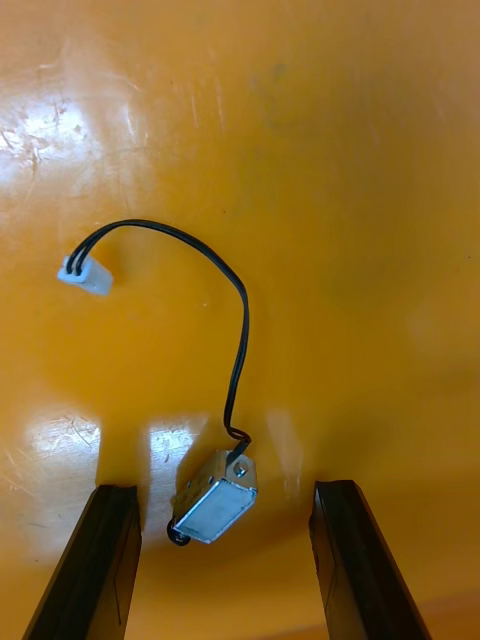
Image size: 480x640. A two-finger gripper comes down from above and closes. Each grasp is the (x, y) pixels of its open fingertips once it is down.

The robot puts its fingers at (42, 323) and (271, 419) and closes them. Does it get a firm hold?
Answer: No

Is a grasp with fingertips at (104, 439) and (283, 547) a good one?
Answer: Yes

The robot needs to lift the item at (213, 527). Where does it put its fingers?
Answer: [[150, 464], [265, 517]]

